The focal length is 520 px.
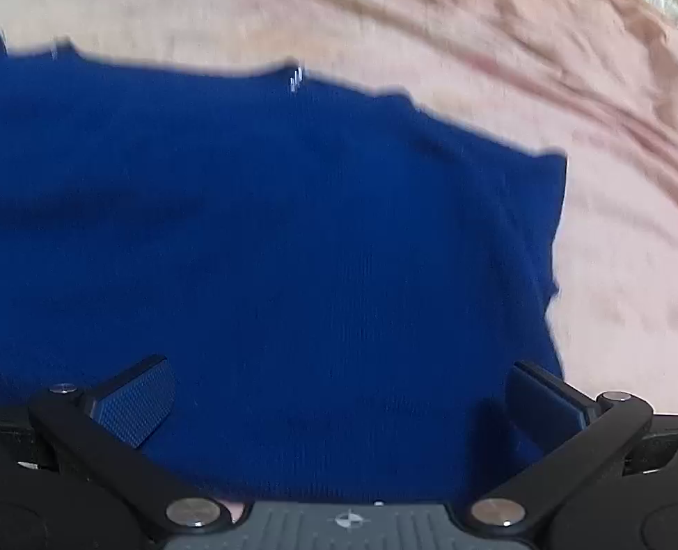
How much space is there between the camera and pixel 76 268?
0.172 m

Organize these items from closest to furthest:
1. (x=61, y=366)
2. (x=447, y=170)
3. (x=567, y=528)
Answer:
(x=567, y=528)
(x=61, y=366)
(x=447, y=170)

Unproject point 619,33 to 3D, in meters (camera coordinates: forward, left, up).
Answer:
(0.533, -0.355, 0.300)

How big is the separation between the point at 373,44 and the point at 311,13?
0.099 metres

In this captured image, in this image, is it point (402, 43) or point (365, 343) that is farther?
point (402, 43)

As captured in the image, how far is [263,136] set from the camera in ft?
0.778

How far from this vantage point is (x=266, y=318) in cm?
17.5

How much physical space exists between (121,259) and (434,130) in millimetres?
194

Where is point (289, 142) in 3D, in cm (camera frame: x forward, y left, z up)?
(24.1, 2.3, 6.3)

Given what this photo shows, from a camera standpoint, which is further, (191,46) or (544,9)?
(544,9)

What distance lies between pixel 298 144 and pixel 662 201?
0.252 meters

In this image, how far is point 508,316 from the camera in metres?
0.184

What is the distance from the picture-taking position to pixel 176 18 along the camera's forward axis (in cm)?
42.0

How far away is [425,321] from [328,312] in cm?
3.5

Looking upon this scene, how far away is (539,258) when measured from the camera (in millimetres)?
229

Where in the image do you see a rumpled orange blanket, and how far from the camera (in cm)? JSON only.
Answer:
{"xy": [597, 52], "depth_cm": 51.9}

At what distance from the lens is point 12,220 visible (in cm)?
17.8

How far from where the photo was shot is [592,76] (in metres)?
0.432
